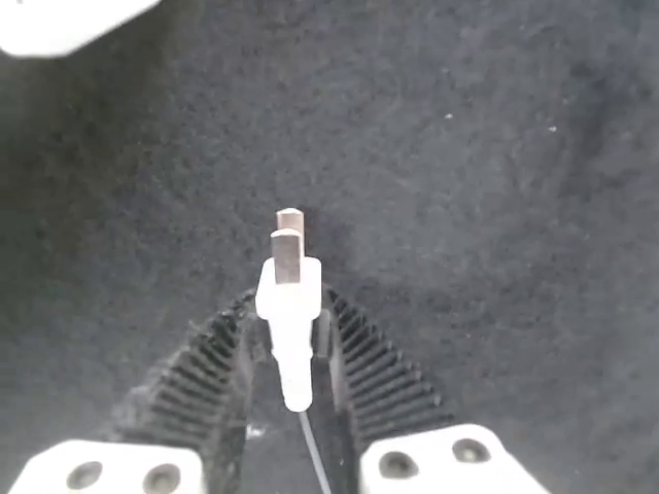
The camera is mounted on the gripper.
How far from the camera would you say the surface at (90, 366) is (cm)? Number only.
13.4
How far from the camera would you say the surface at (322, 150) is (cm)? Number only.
11.2
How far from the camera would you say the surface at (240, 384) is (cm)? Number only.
9.5
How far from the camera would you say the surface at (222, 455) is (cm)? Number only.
8.2
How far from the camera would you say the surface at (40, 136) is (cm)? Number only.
11.0
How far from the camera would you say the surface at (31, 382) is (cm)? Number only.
13.5
